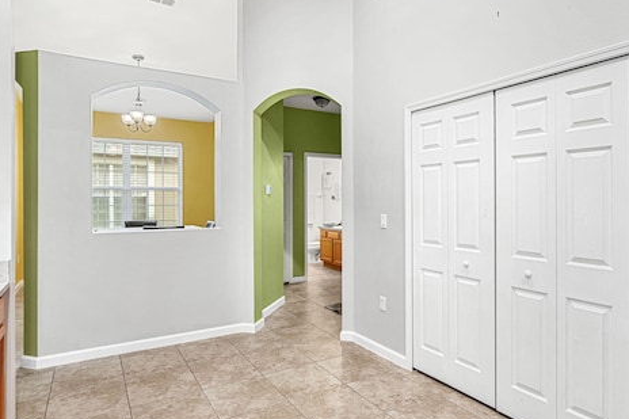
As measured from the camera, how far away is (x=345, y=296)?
4142mm

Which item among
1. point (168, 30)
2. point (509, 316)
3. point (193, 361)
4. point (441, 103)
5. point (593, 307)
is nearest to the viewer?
point (593, 307)

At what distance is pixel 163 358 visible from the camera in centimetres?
378

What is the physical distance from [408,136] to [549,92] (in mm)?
1191

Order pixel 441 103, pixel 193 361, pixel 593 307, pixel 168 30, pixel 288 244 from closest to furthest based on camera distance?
pixel 593 307
pixel 441 103
pixel 193 361
pixel 168 30
pixel 288 244

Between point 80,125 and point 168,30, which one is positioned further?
point 168,30

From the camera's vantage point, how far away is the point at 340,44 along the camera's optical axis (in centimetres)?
403

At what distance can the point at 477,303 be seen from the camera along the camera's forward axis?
9.13 ft

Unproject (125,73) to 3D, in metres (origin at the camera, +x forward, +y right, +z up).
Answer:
(3.89, -1.69, 1.22)

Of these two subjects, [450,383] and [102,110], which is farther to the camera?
[102,110]

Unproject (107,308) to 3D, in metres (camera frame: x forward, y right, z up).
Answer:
(3.86, -1.82, -0.88)

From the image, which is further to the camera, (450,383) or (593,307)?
(450,383)

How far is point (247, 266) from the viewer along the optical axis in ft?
14.5

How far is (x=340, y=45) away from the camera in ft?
13.2

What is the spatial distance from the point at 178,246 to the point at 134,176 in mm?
5017

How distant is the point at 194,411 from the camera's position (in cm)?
282

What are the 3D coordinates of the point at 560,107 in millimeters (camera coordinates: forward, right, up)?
(2223, 1342, 554)

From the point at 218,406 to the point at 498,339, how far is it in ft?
6.20

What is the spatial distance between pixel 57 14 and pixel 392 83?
12.2 feet

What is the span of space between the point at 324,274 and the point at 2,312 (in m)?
5.86

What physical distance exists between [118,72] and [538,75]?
341 centimetres

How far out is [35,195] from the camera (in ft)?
11.9

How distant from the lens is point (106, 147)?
27.4ft
